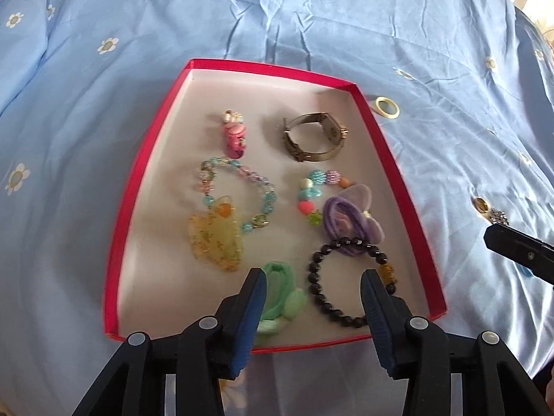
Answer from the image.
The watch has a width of 6 centimeters.
